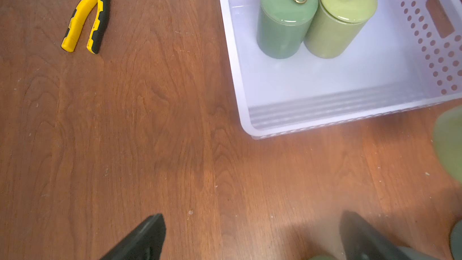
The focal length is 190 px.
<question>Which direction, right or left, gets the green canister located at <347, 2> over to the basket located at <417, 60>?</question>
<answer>right</answer>
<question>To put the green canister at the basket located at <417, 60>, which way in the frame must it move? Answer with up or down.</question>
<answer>down</answer>
